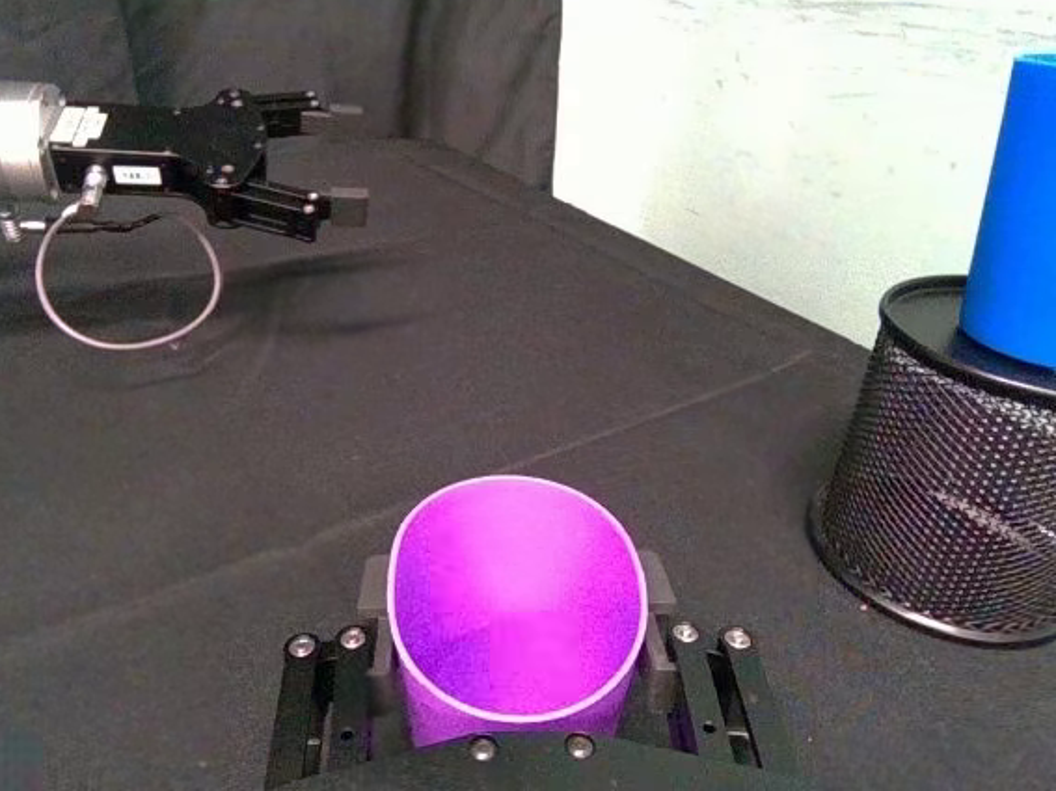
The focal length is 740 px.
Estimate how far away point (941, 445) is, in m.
0.223
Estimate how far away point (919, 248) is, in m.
0.658
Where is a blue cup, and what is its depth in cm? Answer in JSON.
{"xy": [1017, 214], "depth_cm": 20.6}
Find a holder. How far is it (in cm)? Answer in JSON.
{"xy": [956, 494], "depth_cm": 22.5}
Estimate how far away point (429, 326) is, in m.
0.442
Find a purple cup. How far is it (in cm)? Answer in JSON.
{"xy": [514, 603], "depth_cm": 17.6}
